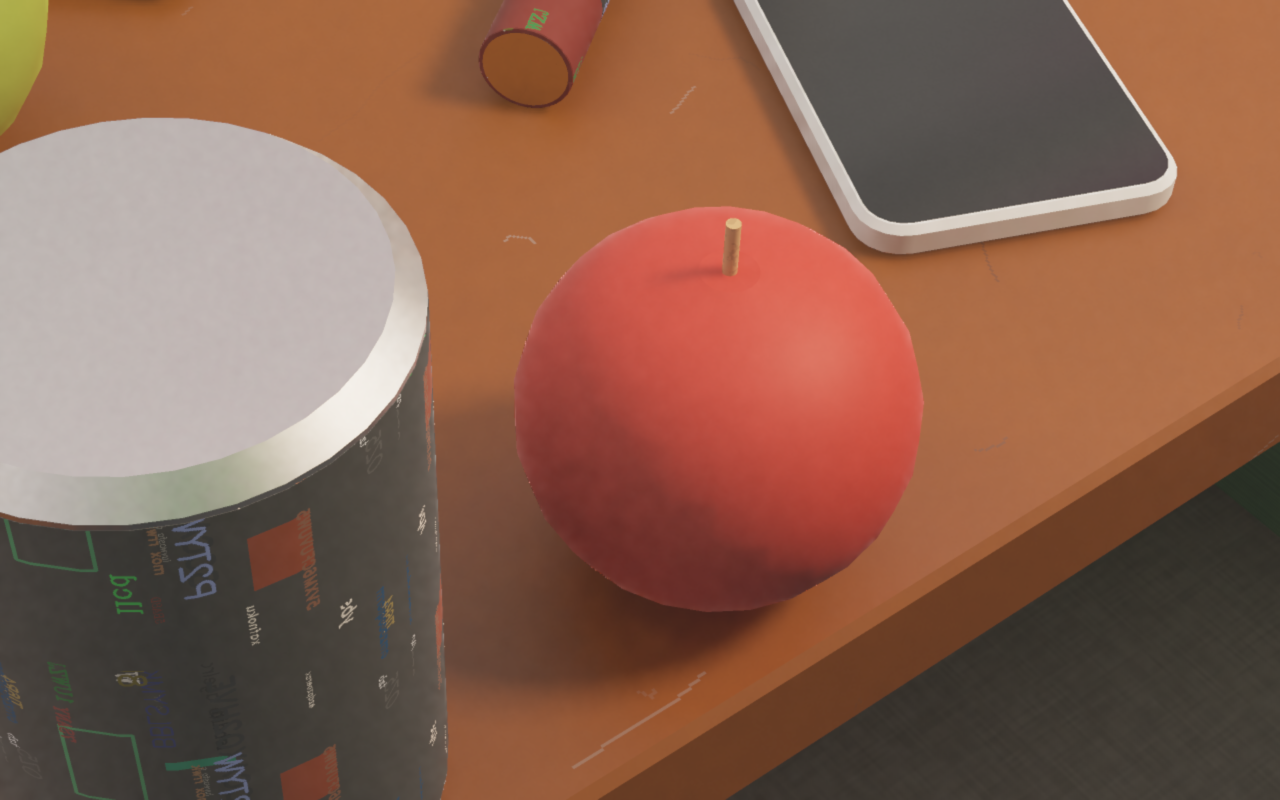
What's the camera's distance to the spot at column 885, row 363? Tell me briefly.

Looks like 14.3 inches.

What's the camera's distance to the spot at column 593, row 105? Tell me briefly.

Looks like 19.2 inches.

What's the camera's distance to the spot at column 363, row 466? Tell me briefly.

Looks like 11.1 inches.

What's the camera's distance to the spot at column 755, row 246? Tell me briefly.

Looks like 14.4 inches.

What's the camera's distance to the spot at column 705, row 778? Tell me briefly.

Looks like 15.3 inches.

